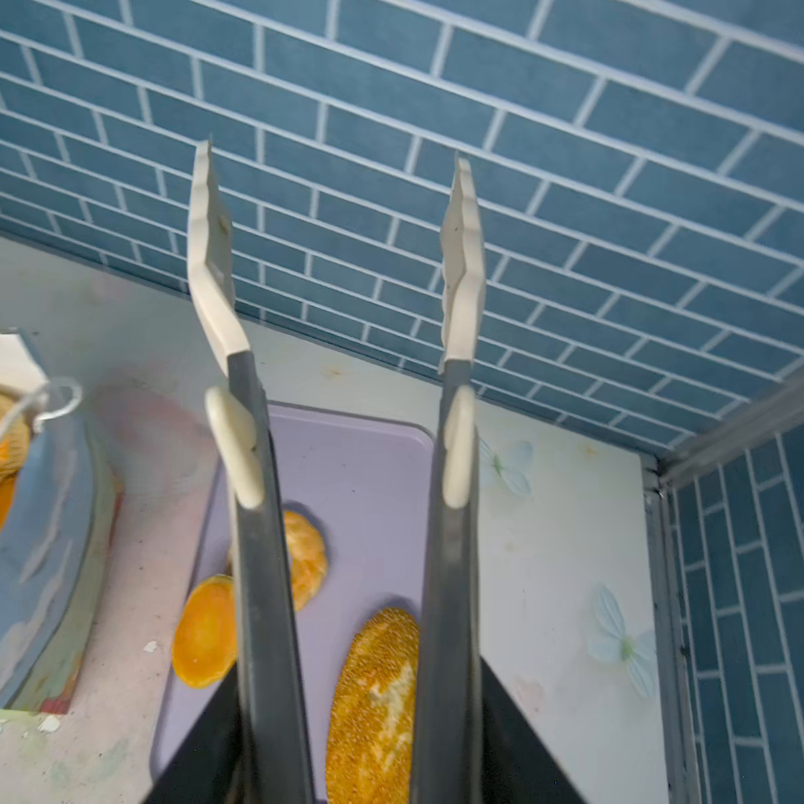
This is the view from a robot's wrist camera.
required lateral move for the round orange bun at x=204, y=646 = left
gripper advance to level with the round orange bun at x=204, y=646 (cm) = 22.0
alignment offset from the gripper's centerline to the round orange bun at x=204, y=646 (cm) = left 13.0 and down 26.7
